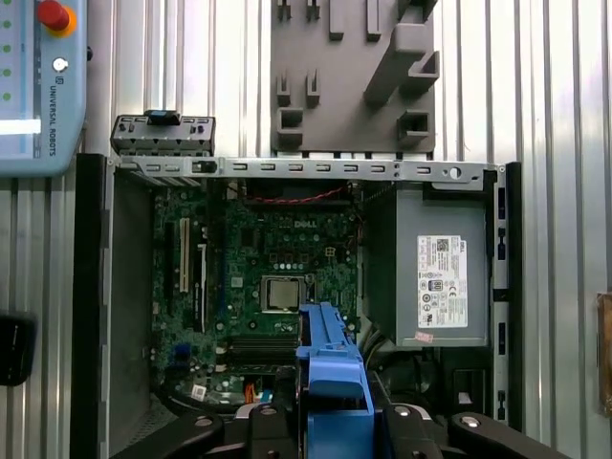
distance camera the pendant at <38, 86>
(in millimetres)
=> 425 mm
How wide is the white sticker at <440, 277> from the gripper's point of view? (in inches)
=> 1.7 in
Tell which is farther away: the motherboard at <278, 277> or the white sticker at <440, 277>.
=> The motherboard
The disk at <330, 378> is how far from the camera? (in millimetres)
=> 119 mm
